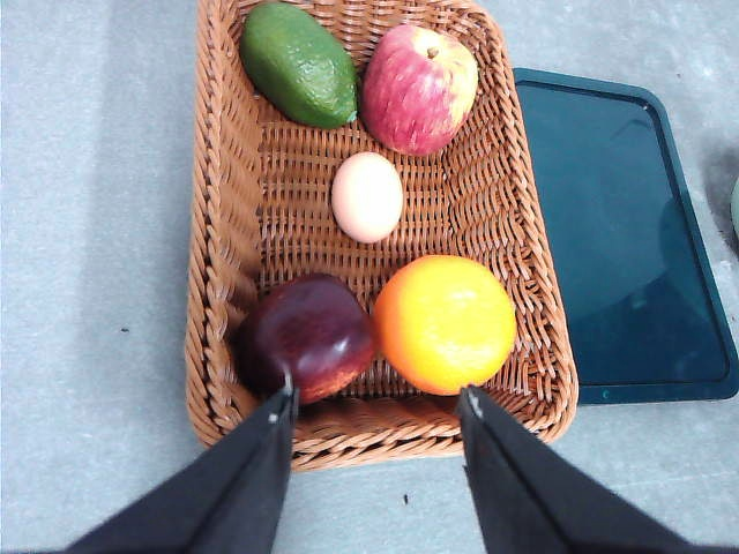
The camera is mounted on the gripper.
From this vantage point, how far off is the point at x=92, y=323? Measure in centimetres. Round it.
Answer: 29
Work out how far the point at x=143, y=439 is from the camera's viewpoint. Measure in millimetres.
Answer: 273
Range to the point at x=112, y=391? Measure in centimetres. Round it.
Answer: 28
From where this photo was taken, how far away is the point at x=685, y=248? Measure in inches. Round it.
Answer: 17
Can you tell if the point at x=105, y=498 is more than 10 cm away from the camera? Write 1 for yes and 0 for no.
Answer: 1
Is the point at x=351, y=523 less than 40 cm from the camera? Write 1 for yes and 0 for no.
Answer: 1
